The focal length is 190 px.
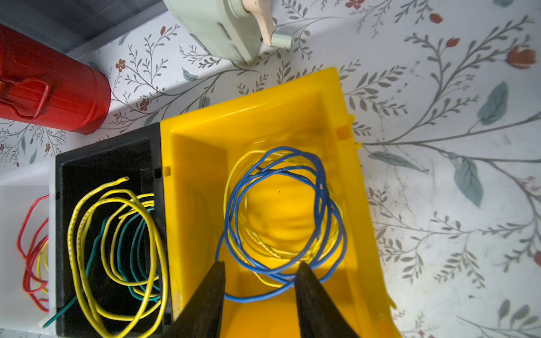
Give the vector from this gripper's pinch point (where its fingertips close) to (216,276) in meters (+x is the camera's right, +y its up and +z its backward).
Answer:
(-0.018, 0.006, 0.014)

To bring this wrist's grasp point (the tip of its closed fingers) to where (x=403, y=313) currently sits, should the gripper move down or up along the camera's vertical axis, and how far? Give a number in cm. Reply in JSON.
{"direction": "down", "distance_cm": 5.8}

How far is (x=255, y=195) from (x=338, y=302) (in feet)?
0.35

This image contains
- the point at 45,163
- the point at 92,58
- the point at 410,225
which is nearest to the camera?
the point at 410,225

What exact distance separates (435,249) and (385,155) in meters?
0.07

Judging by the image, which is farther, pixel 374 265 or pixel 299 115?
pixel 299 115

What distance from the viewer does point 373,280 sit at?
0.293ft

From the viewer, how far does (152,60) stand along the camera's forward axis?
0.819 feet

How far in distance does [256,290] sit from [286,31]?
0.24 meters

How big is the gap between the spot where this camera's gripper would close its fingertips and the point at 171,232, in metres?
0.07

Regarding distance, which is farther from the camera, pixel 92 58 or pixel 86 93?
pixel 92 58

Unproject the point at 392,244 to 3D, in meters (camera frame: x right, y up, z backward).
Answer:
(0.106, -0.060, -0.153)

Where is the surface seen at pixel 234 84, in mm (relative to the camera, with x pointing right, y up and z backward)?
(-29, 83, -209)

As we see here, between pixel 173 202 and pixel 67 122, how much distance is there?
0.23 metres

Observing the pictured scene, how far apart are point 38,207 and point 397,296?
0.38 meters

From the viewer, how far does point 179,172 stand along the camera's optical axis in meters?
0.13

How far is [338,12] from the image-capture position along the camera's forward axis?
0.587 ft

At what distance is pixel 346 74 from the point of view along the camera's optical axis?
173 millimetres

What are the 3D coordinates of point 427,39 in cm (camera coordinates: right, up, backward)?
(13.6, 9.6, -15.5)

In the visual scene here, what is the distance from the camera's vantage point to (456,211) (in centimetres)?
14.2

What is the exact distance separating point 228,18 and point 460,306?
26.0 cm

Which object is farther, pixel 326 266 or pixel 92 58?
pixel 92 58

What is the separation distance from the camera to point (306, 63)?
185 millimetres

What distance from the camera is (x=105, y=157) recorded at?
0.541 feet

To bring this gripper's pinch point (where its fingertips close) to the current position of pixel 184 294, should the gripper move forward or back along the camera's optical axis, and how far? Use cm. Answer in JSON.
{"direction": "forward", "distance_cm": 2.6}

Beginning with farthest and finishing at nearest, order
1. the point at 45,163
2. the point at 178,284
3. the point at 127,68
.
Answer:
the point at 127,68 → the point at 45,163 → the point at 178,284

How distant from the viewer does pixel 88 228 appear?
0.16 meters
